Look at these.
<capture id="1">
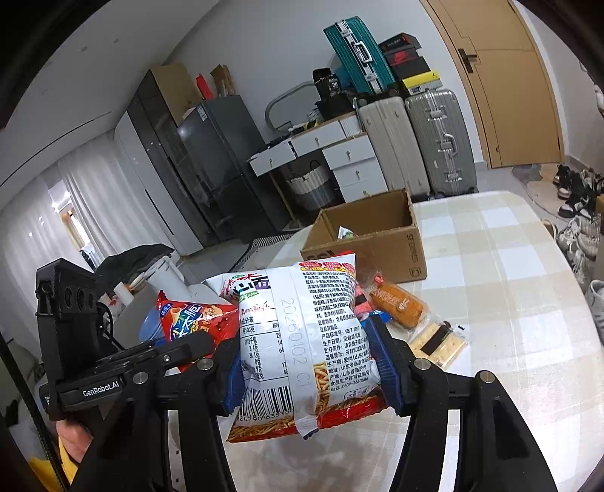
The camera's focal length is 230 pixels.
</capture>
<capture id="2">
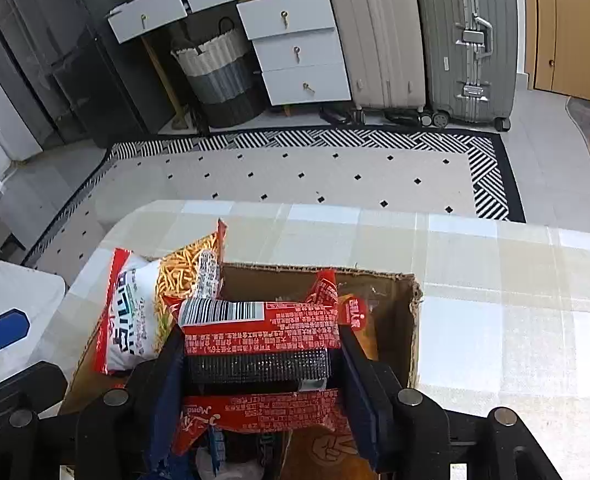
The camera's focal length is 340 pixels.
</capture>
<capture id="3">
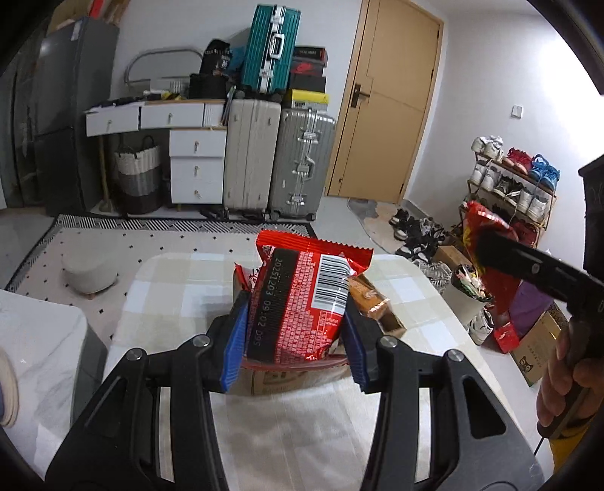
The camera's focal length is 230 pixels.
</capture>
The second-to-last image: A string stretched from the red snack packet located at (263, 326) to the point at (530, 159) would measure 4.6 feet.
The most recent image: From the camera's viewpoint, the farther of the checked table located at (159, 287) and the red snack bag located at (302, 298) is the checked table.
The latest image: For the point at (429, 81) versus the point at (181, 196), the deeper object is the point at (429, 81).
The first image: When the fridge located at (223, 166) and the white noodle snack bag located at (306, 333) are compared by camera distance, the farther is the fridge.
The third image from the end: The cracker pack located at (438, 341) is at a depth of 0.9 feet.
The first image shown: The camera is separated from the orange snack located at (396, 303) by 1.1 feet.
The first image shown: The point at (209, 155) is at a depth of 6.7 feet.
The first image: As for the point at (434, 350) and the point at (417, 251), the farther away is the point at (417, 251).
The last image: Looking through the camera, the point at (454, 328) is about 1.7 feet away.
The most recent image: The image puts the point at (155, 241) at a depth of 4.7 feet.
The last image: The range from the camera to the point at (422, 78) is 7.5 feet.
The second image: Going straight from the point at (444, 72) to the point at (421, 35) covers 0.5 feet.
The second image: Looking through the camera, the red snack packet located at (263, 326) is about 0.4 feet away.
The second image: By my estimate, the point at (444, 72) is 3.6 feet from the camera.
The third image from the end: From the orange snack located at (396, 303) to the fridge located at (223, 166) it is 7.4 feet.
